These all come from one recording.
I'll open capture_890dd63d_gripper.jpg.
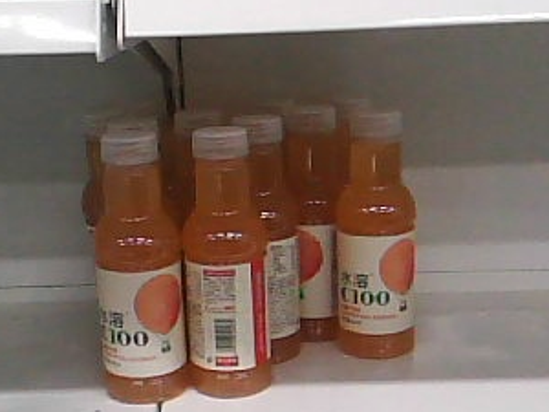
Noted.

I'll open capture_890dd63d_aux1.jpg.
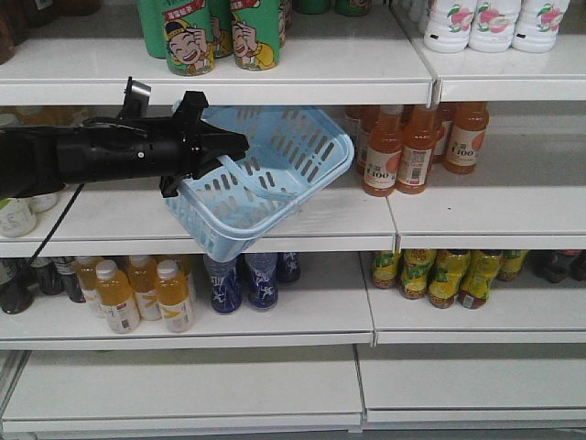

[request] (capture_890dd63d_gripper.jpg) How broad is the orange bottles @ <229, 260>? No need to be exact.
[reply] ~6 cm.
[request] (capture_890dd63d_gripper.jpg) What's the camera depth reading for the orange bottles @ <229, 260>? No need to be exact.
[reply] ~64 cm.
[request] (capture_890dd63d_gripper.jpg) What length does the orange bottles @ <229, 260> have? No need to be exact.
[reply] ~20 cm.
